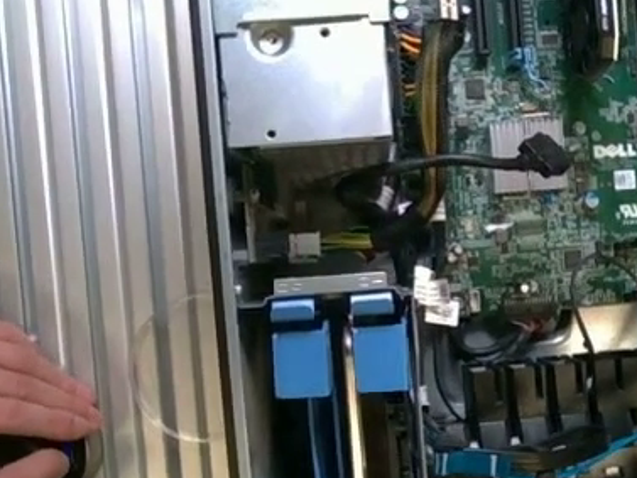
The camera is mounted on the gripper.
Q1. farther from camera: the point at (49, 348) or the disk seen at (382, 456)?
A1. The point at (49, 348).

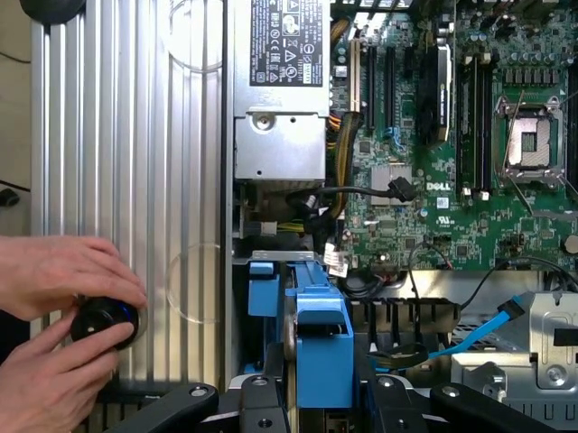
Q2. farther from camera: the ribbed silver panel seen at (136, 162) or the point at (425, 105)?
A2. The ribbed silver panel seen at (136, 162).

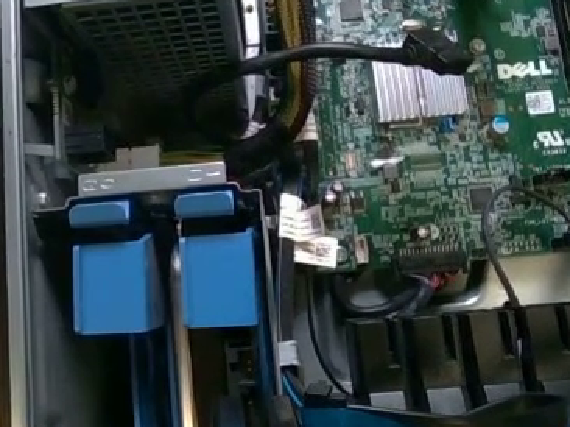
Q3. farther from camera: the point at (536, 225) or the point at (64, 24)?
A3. The point at (536, 225).

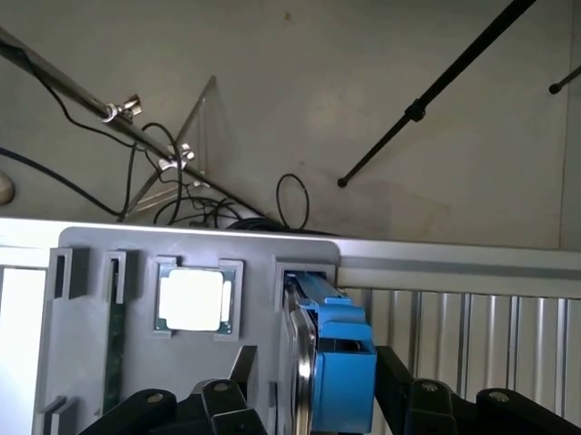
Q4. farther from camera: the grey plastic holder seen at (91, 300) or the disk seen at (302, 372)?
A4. The grey plastic holder.

